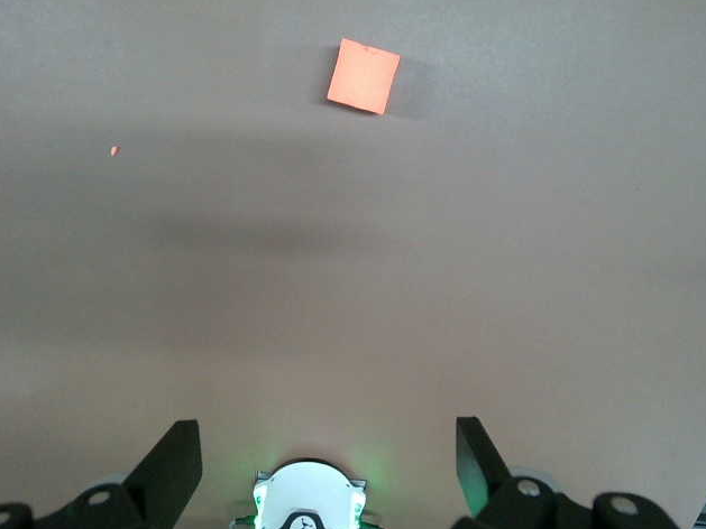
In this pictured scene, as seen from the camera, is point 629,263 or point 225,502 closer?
point 629,263

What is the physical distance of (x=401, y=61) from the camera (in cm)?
49.2

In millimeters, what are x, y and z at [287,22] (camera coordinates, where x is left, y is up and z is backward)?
(72, 268, -480)

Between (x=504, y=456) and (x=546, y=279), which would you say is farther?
(x=504, y=456)

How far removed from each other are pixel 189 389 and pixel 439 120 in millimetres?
537

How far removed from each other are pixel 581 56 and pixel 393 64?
0.222 m

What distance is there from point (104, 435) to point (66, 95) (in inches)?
20.89

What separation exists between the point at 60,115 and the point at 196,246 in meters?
0.220

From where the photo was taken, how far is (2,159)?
54.4 cm

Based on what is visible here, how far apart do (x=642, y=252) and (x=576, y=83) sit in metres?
0.244

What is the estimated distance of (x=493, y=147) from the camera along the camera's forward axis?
0.525 m

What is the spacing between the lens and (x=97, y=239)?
0.583m

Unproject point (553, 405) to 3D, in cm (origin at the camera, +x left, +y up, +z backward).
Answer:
(-31.4, -22.0, -67.0)

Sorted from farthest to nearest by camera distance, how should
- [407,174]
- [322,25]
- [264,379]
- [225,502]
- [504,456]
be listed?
1. [225,502]
2. [504,456]
3. [264,379]
4. [407,174]
5. [322,25]

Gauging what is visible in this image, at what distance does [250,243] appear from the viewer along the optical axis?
58.0 centimetres

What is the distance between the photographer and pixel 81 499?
0.333 feet

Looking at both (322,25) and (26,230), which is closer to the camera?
(322,25)

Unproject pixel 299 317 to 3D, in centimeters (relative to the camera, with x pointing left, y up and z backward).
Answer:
(7.7, -7.6, -62.1)

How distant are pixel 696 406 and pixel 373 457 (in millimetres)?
514

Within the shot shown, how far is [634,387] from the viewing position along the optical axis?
2.140 ft

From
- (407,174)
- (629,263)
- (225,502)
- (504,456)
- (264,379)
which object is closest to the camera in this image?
(407,174)

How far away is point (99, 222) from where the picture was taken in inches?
22.60

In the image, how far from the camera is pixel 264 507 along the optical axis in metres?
0.685
